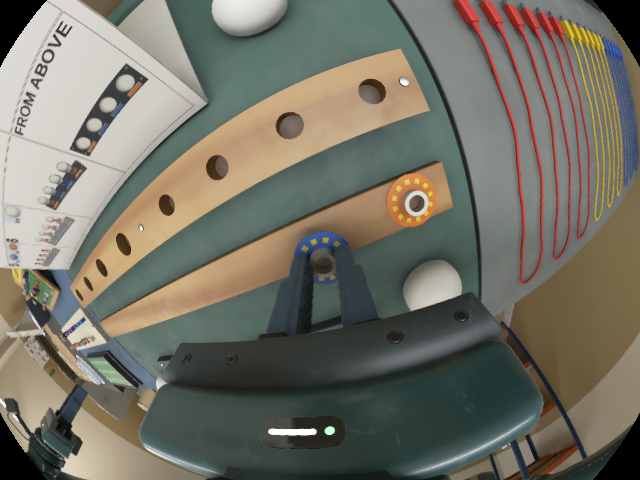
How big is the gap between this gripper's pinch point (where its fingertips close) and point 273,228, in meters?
0.06

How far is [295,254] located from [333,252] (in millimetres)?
27

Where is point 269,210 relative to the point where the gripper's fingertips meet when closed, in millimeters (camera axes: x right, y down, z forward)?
(-44, -40, 22)

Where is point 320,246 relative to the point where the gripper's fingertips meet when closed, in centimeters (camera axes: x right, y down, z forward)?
(-0.2, -1.1, -0.2)

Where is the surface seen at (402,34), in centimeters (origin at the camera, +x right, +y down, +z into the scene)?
(6.6, -16.4, 11.1)

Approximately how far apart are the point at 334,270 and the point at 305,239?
0.03 metres

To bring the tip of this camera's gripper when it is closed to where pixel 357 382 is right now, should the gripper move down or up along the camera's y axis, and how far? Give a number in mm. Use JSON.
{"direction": "down", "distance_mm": 20}

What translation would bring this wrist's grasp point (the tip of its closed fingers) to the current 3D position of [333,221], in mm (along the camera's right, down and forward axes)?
(8, -30, 12)

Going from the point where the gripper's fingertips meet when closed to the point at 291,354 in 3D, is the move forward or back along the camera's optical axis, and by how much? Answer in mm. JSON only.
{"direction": "back", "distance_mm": 95}

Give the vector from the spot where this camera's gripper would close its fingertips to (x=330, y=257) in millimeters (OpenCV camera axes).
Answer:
(4, -4, -9)

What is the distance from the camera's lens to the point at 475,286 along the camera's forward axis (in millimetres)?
204

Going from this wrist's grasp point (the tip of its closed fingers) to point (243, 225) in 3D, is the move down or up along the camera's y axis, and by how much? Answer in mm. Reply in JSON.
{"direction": "up", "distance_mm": 28}

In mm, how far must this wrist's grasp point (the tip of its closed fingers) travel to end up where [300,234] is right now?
32

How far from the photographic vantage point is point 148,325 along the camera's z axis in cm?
22.7

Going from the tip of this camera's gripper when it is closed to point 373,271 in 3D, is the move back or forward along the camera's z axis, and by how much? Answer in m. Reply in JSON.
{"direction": "forward", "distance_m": 0.043}

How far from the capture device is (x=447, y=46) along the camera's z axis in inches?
4.36

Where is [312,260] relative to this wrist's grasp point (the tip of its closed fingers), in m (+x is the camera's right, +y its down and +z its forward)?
(-0.008, -0.002, -0.007)

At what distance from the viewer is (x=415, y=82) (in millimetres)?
114

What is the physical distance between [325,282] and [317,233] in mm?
40

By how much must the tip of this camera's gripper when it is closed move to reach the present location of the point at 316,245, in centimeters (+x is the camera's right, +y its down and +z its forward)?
(-0.5, -1.2, -0.3)
